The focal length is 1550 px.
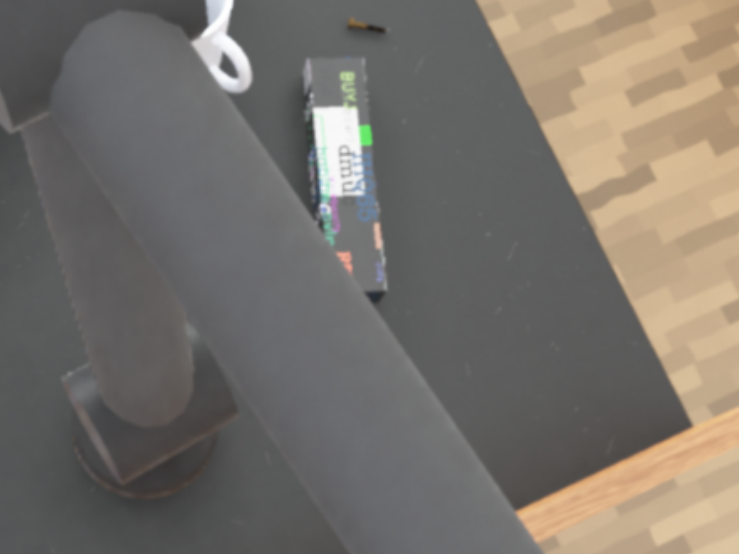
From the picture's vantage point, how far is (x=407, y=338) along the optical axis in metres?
1.219

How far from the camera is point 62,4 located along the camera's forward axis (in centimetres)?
58.5

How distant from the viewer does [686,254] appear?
2.010 m

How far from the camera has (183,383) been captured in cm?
98.2

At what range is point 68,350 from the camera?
1172mm

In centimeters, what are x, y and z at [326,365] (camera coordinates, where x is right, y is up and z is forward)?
(-1.6, -3.3, 58.6)

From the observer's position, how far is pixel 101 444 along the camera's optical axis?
1.015m

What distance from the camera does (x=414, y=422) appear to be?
0.591 metres

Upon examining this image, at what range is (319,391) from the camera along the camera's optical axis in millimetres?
586

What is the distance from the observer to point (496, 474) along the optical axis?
1203mm

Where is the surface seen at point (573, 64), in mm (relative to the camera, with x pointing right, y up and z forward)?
(269, 280, 2051)
